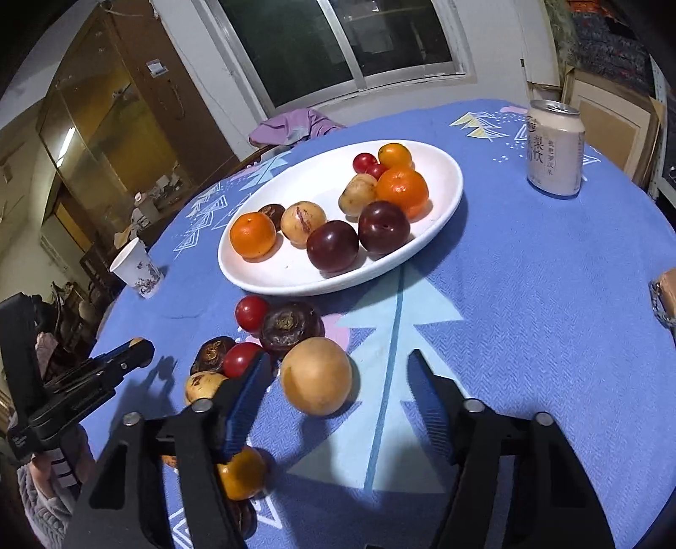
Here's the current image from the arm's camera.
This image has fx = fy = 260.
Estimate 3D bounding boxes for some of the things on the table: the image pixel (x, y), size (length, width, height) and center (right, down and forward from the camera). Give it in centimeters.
round tan fruit: [316, 377]; [3.9, 3.2, 3.8]; [-0.8, 5.9, 13.4] cm

